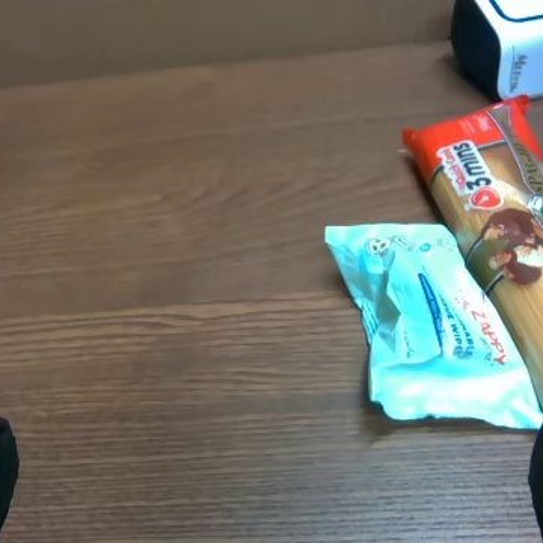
For my lab report, what is the width of the teal packet? A rough figure will do. Reply in plain English.
A grasp on the teal packet requires a jaw opening of about 7cm.
Give me the depth of the teal packet. A rough figure will do. Reply in plain English.
The camera's distance to the teal packet comes out to 23cm.
